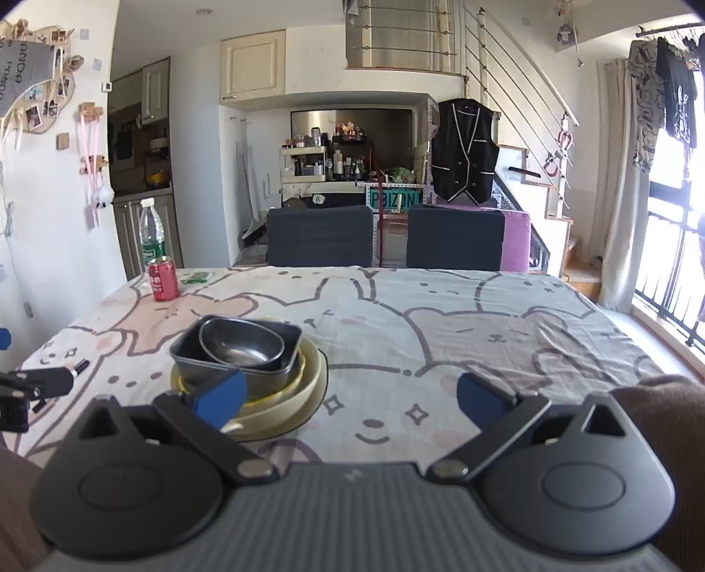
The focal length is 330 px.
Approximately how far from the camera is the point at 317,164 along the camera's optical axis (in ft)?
7.37

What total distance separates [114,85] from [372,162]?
247.4 centimetres

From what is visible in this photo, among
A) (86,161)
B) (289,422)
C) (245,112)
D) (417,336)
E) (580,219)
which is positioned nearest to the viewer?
(289,422)

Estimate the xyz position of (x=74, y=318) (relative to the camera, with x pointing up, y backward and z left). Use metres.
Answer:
(-0.076, -0.946, 1.094)

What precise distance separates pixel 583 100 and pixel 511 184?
150.8 centimetres

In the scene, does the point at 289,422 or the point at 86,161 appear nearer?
the point at 289,422

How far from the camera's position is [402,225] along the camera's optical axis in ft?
7.43

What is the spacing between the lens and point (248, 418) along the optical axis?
29.2 cm

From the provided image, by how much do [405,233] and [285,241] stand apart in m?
1.29

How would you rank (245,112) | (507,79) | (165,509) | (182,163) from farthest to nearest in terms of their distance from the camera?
1. (245,112)
2. (182,163)
3. (507,79)
4. (165,509)

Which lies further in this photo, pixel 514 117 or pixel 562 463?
pixel 514 117

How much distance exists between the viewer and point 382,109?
2.33 meters

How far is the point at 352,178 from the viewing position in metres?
2.24

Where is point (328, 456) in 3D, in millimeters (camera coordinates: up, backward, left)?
(-166, -319, 25)

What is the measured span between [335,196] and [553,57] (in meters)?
2.53

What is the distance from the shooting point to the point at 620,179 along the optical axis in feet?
6.55

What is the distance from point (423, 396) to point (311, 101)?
2.40 metres

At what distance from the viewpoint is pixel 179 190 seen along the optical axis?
2.19 meters

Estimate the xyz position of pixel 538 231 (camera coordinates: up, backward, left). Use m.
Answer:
(0.520, -2.197, -1.433)

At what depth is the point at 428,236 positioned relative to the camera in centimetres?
124.7

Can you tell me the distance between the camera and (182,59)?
1.74 metres

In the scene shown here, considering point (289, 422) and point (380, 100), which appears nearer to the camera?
point (289, 422)

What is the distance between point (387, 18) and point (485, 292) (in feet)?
8.00
